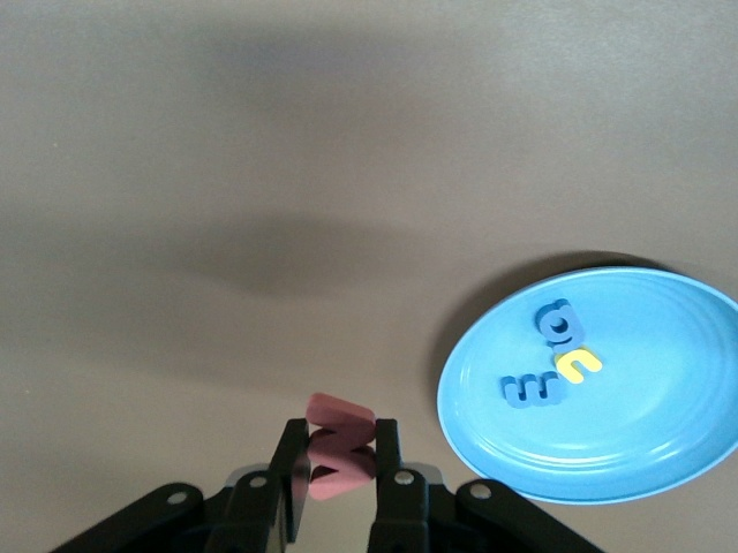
Query: I'm wondering how far the blue plate at (x=646, y=451) is from the red letter at (x=338, y=453). Give it in inches. Return JSON.
Result: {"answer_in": 11.0}
Query: What's nearer the camera in this picture, the red letter at (x=338, y=453) or the blue plate at (x=646, y=451)? Return JSON.
Result: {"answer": "red letter"}
Query: For the surface at (x=547, y=519) and the surface at (x=281, y=461), which is farther from the camera? Return JSON.
Result: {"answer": "surface at (x=281, y=461)"}
Query: How far into the scene is the surface at (x=28, y=105), counting from the camera (inches)? Return JSON.
Result: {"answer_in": 10.3}
Query: Tell me the distance from the viewpoint to the surface at (x=373, y=85). Give it in inches. Return JSON.
Result: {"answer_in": 9.2}
Query: how far away is the surface at (x=394, y=523) from the camera in this shot
Give it in inches. Return JSON.
Result: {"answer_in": 3.7}
Query: What distance is there between the surface at (x=394, y=523) and the surface at (x=28, y=105) (inches)? Return JSON.
Result: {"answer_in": 12.1}
